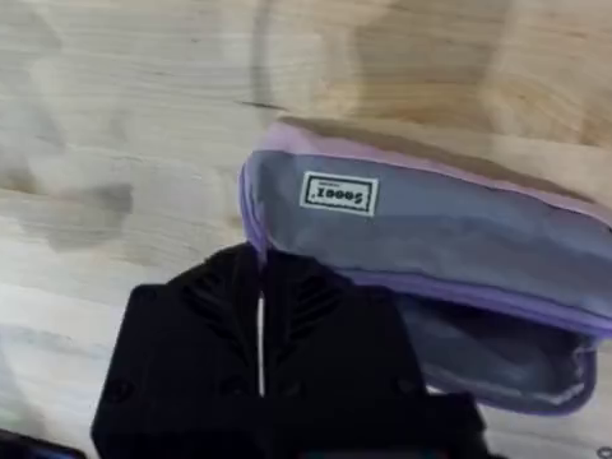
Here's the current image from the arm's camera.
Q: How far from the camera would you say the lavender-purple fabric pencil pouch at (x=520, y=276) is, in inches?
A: 8.8 inches
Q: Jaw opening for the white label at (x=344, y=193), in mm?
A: 19 millimetres
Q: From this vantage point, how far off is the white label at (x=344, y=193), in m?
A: 0.244 metres
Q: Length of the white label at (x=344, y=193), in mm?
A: 39 millimetres
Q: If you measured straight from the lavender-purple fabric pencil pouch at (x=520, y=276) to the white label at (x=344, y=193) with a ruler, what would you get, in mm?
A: 93 millimetres
